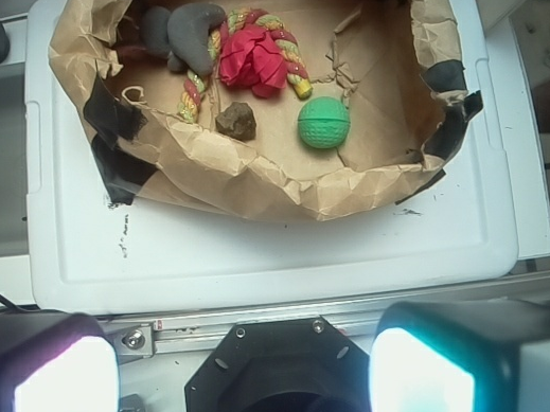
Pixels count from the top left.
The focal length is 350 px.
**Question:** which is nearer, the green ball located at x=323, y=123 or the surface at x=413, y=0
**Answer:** The surface at x=413, y=0 is closer.

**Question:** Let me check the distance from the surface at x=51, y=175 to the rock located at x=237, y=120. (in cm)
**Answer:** Roughly 16.2 cm in a straight line.

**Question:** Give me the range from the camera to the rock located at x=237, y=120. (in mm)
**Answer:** Roughly 265 mm from the viewpoint.

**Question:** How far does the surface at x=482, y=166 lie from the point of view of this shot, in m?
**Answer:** Approximately 0.300 m.

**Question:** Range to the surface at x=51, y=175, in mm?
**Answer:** Close to 268 mm.

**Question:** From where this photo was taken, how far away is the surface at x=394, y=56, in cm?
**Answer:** That's 30.0 cm.

